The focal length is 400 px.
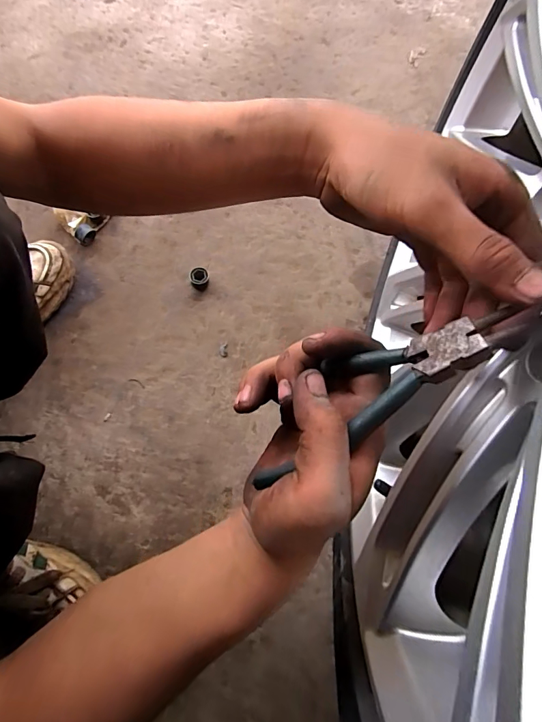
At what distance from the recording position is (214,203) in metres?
0.257

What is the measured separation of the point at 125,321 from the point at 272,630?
432 mm

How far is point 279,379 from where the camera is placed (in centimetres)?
22.9

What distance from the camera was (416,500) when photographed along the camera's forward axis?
27.1cm

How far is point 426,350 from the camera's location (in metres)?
0.200

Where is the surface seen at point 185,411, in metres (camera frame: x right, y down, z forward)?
(-0.123, 0.064, 0.561)

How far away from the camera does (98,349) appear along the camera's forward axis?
22.60 inches

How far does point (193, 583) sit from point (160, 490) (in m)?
0.309

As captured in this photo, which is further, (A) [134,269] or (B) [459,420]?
(A) [134,269]

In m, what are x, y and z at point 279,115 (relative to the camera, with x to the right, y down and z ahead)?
(0.004, -0.135, 0.200)

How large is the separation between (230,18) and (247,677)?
112.2 cm

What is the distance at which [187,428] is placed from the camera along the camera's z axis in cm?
55.7

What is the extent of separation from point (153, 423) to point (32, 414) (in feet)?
0.569

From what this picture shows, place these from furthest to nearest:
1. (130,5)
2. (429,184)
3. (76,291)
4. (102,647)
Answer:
(130,5)
(76,291)
(102,647)
(429,184)

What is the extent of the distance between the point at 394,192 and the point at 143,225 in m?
0.550

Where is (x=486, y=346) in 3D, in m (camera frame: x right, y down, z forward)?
(0.091, -0.009, 0.185)

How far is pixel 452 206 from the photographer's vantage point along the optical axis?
0.567ft

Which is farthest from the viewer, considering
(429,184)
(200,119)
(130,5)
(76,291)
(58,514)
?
(130,5)

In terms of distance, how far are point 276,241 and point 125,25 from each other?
64.2 centimetres

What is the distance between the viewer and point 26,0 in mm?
751

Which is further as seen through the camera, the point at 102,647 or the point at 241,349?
the point at 241,349

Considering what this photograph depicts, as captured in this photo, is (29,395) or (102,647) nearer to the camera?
(102,647)

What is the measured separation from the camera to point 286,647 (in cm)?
51.6
